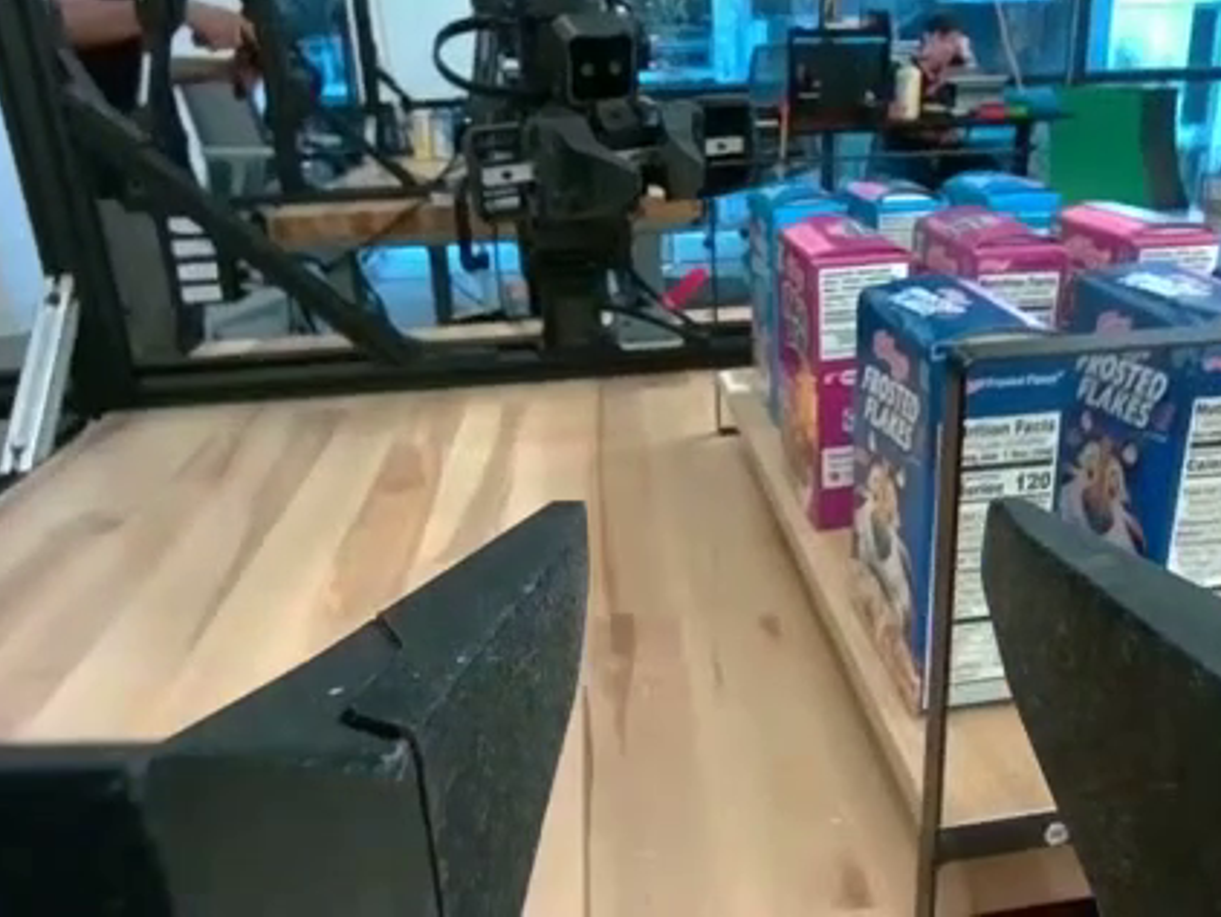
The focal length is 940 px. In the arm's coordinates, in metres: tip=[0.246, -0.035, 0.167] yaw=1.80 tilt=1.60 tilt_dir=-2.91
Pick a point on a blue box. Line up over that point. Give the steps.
Blue box: pixel (1199, 470)
Where the gripper would land: below the picture
Offset right in the picture: about 0.126 m
Offset up in the picture: about 0.151 m
Picture right, in the arm's axes = (cos(yaw), sin(yaw)) = (cos(1.80), sin(1.80)) = (-0.227, 0.974)
Picture up, in the arm's axes = (-sin(yaw), cos(yaw)) = (-0.974, -0.227)
Move = offset right * picture right + offset up * picture up = 0.126 * (-0.227, 0.974) + 0.151 * (-0.974, -0.227) = (-0.176, 0.088) m
Target = tip + move = (0.246, -0.035) + (-0.176, 0.088) = (0.070, 0.053) m
Length of the move = sqrt((-0.176)^2 + 0.088^2) = 0.197 m
Lined up before the move (within 0.02 m)? 0.197 >= 0.02, so no
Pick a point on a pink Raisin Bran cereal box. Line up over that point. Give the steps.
Pink Raisin Bran cereal box: pixel (846, 261)
Where the gripper would land: below the picture
Offset right in the picture: about 0.038 m
Offset up in the picture: about 0.278 m
Picture right, in the arm's axes = (cos(yaw), sin(yaw)) = (cos(1.80), sin(1.80)) = (-0.227, 0.974)
Picture up, in the arm's axes = (-sin(yaw), cos(yaw)) = (-0.974, -0.227)
Move = offset right * picture right + offset up * picture up = 0.038 * (-0.227, 0.974) + 0.278 * (-0.974, -0.227) = (-0.279, -0.026) m
Target = tip + move = (0.246, -0.035) + (-0.279, -0.026) = (-0.033, -0.061) m
Length of the move = sqrt((-0.279)^2 + (-0.026)^2) = 0.280 m
Lined up before the move (within 0.02 m)? 0.280 >= 0.02, so no
